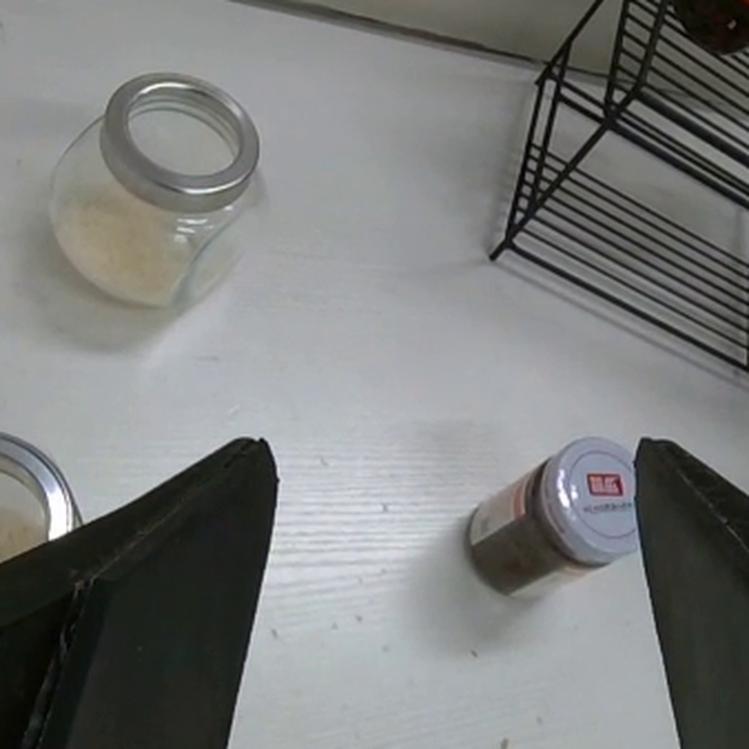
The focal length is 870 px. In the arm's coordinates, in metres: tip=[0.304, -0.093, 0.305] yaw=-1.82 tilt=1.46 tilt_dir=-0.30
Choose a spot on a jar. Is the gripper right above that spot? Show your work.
Jar: pixel (158, 180)
Spot straight below the gripper: (165, 723)
Offset right in the picture ≈ -0.058 m
Offset up in the picture ≈ 0.201 m
Picture right, in the arm's axes = (cos(yaw), sin(yaw)) = (cos(-1.82), sin(-1.82)) = (-0.247, -0.969)
Picture up, in the arm's axes = (-sin(yaw), cos(yaw)) = (0.969, -0.247)
Move = offset right × picture right + offset up × picture up = -0.058 × (-0.247, -0.969) + 0.201 × (0.969, -0.247) = (0.209, 0.007) m
New position = tip + move = (0.304, -0.093) + (0.209, 0.007) = (0.513, -0.086) m
Length of the move = √(0.209² + 0.007²) = 0.209 m
Lined up (within 0.02 m)? 0.209 ≥ 0.02, so no
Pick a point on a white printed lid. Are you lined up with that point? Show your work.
White printed lid: pixel (586, 486)
Spot straight below the gripper: (165, 723)
Offset right in the picture ≈ 0.162 m
Offset up in the picture ≈ 0.106 m
Picture right, in the arm's axes = (cos(yaw), sin(yaw)) = (cos(-1.82), sin(-1.82)) = (-0.247, -0.969)
Picture up, in the arm's axes = (-sin(yaw), cos(yaw)) = (0.969, -0.247)
Move = offset right × picture right + offset up × picture up = 0.162 × (-0.247, -0.969) + 0.106 × (0.969, -0.247) = (0.063, -0.183) m
New position = tip + move = (0.304, -0.093) + (0.063, -0.183) = (0.367, -0.276) m
Length of the move = √(0.063² + (-0.183)²) = 0.194 m
Lined up (within 0.02 m)? 0.194 ≥ 0.02, so no
